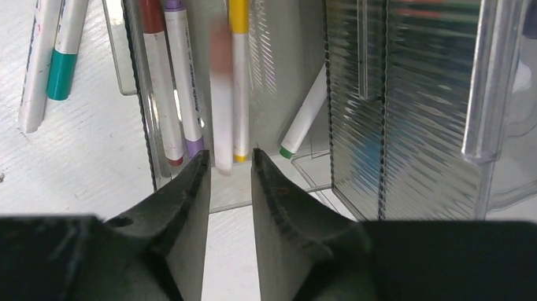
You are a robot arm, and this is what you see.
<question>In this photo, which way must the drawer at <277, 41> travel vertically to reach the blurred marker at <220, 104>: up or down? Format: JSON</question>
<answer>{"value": "down"}</answer>
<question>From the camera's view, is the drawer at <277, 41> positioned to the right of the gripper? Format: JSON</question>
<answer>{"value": true}</answer>
